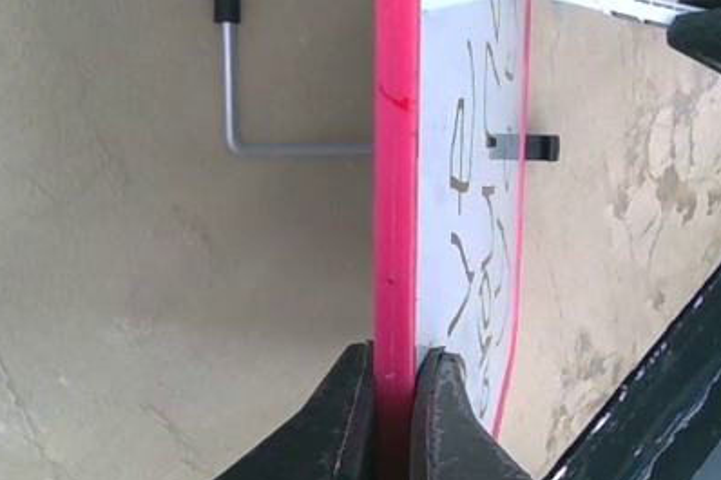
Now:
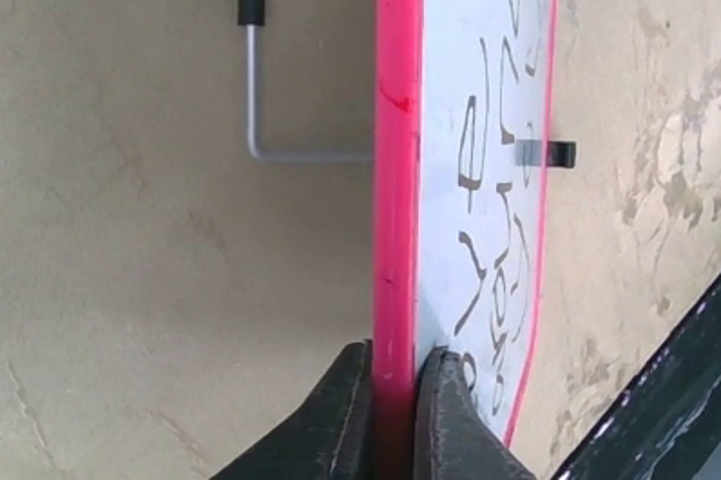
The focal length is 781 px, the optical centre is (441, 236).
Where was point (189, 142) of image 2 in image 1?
[172, 137]
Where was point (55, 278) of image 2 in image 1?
[41, 271]
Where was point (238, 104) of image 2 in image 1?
[220, 100]
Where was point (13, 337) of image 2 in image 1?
[1, 329]
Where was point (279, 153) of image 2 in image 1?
[263, 148]
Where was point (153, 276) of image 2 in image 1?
[139, 269]
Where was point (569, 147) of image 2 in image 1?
[553, 141]
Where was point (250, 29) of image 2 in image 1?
[226, 27]
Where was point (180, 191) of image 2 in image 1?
[164, 185]
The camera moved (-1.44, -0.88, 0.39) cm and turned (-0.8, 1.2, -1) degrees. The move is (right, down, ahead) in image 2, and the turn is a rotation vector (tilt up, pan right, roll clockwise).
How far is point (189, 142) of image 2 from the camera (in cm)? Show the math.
In image 1: (172, 137)
Lens distortion: small
Without the rotation = (172, 137) rotated by (0.8, -1.2, 1) degrees = (155, 120)
Shift in x = 155 - 189 = -34 px
Pixels from centre = 155 - 441 = -286 px
Depth = (focal length * move right - pixels from centre * move ahead) / shift = (781 * (-1.44) - (-286) * 0.39) / (-34) = (-1124.64 - (-111.54)) / (-34) = -1013.1 / (-34) = 29.8 cm
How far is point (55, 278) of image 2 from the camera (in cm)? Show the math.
In image 1: (41, 271)
Lens distortion: small
Without the rotation = (41, 271) rotated by (0.8, -1.2, 1) degrees = (20, 253)
Shift in x = 20 - 55 = -35 px
Pixels from centre = 20 - 441 = -421 px
Depth = (focal length * move right - pixels from centre * move ahead) / shift = (781 * (-1.44) - (-421) * 0.39) / (-35) = (-1124.64 - (-164.19)) / (-35) = -960.45 / (-35) = 27.4 cm
